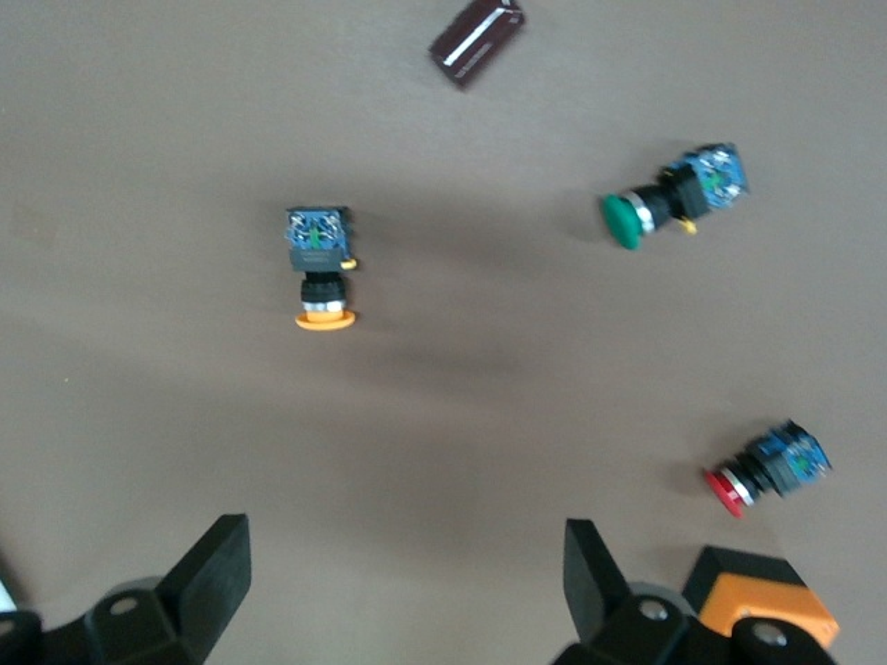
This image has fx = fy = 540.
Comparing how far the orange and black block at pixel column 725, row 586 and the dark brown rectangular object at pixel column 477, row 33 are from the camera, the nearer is the dark brown rectangular object.
